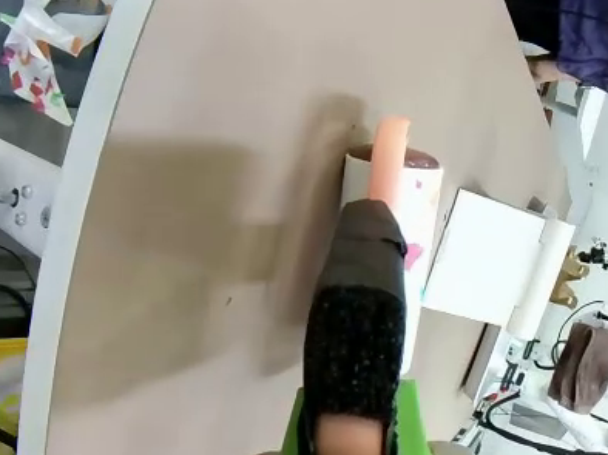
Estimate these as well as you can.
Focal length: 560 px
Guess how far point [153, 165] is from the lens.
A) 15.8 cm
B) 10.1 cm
A
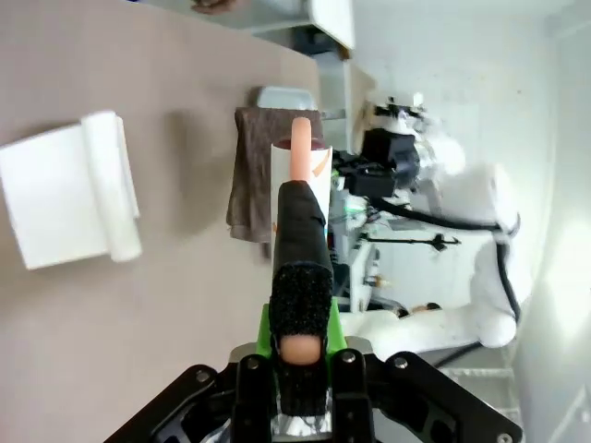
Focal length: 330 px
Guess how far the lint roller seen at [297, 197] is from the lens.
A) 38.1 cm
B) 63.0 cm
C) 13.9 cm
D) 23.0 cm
C
